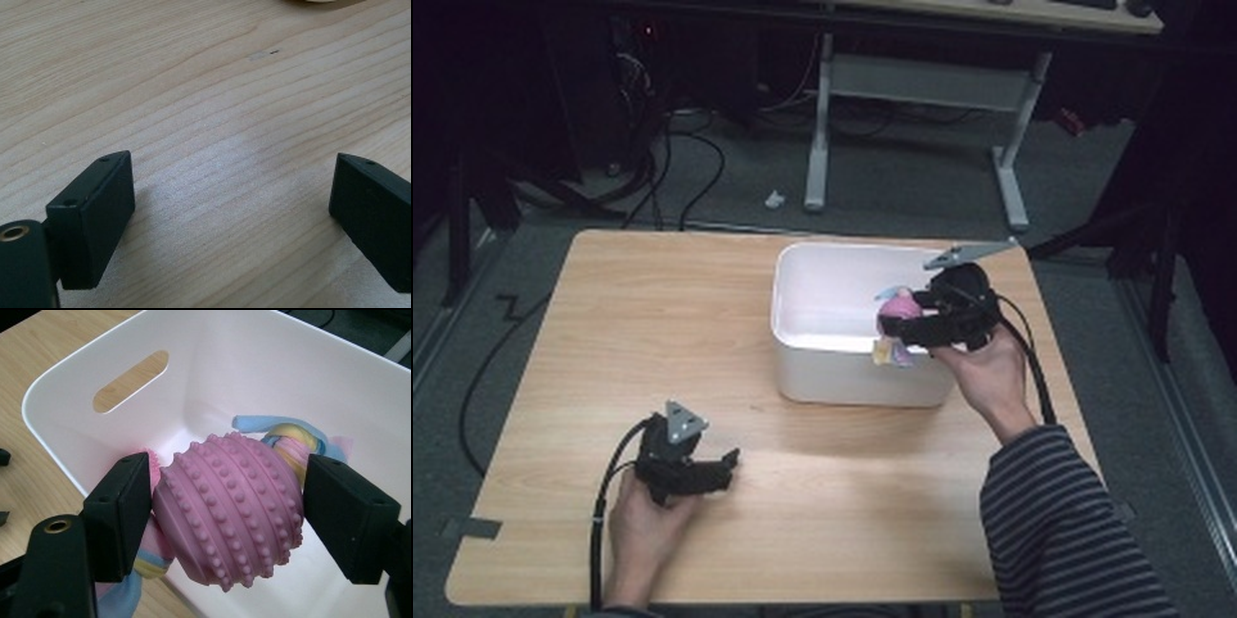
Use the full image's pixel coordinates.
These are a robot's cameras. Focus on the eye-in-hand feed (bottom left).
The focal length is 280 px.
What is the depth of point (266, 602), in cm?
23.9
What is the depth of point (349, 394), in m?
0.204
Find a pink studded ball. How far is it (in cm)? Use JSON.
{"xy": [229, 509], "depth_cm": 8.6}
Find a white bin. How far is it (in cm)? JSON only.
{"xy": [383, 412], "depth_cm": 19.4}
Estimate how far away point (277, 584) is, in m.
0.245
